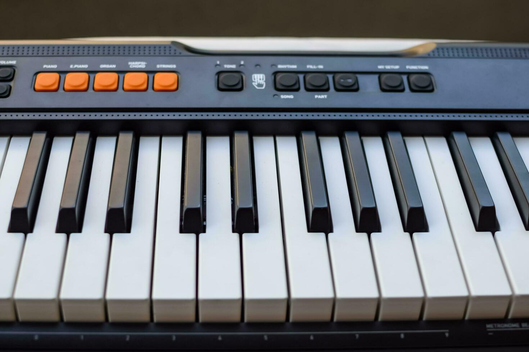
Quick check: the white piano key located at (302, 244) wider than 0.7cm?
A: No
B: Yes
B
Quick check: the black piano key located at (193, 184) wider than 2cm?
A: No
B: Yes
A
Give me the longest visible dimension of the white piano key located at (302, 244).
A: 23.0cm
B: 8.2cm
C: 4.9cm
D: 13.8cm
B
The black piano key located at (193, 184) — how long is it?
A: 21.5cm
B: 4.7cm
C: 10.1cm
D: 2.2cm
B
